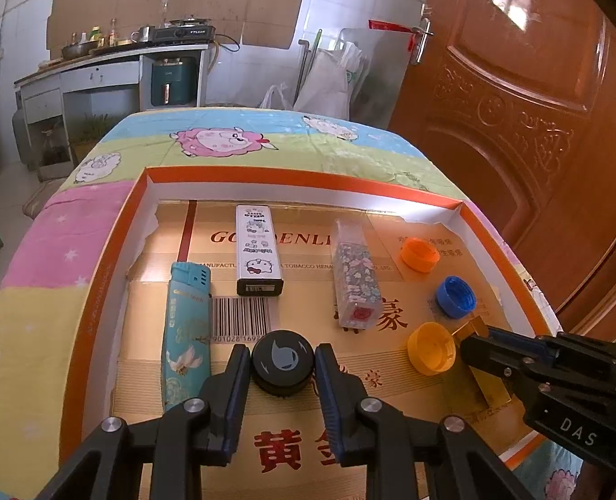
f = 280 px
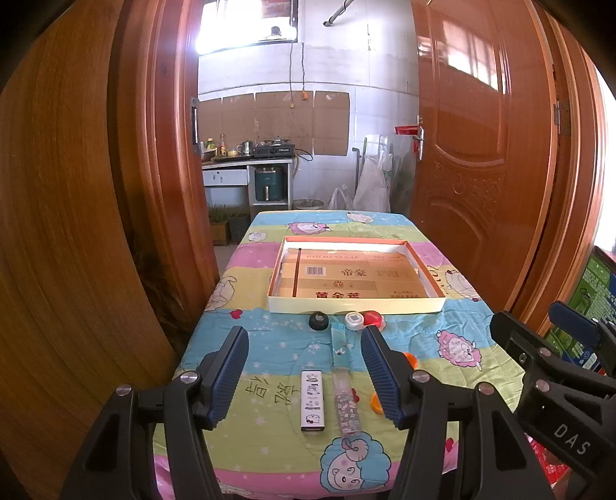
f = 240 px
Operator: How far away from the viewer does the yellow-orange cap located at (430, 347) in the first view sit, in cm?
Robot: 14.1
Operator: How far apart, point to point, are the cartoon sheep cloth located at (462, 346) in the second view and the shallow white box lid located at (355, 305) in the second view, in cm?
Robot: 19.1
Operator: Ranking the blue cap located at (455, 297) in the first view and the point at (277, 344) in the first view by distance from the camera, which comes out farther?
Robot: blue cap located at (455, 297) in the first view
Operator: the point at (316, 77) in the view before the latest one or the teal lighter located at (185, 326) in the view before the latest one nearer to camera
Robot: teal lighter located at (185, 326) in the view before the latest one
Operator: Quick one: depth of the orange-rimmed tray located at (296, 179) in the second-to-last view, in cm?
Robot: 21.5
